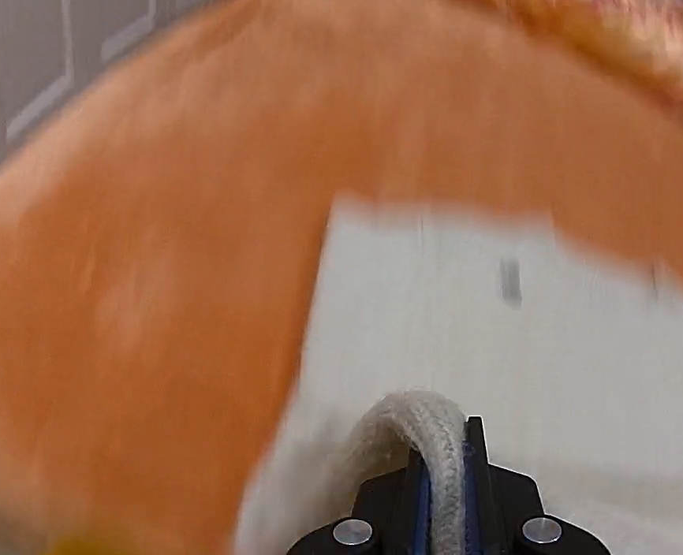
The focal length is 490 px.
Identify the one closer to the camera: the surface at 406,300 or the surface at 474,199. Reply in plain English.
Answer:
The surface at 406,300 is the nearer one.
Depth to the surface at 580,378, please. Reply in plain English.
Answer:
Estimated at 0.327 metres.
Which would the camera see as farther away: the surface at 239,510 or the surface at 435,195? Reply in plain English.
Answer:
That would be the surface at 435,195.
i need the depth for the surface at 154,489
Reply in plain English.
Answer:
0.241 metres.
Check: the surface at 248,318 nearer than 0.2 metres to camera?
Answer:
No.
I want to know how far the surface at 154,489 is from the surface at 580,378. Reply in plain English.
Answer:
Best guess: 0.302 metres.
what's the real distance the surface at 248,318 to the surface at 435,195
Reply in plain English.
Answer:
Around 0.221 metres, point to point.
